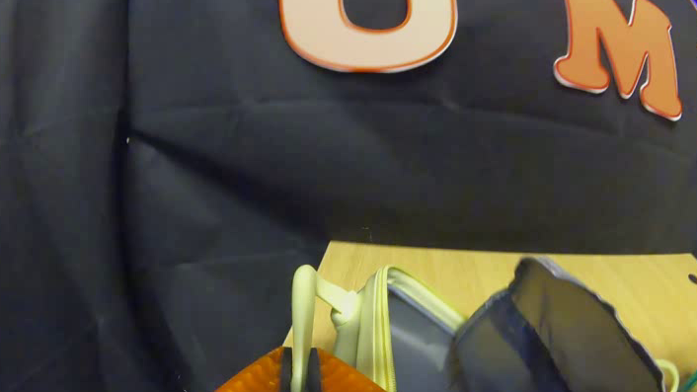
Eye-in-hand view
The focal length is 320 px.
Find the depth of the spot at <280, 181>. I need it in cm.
66.5
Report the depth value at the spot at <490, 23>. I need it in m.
0.438
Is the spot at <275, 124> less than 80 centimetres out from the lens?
yes
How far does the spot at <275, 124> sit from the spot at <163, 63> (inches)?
11.4
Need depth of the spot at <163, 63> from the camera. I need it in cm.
52.1
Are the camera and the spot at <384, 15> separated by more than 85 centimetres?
no
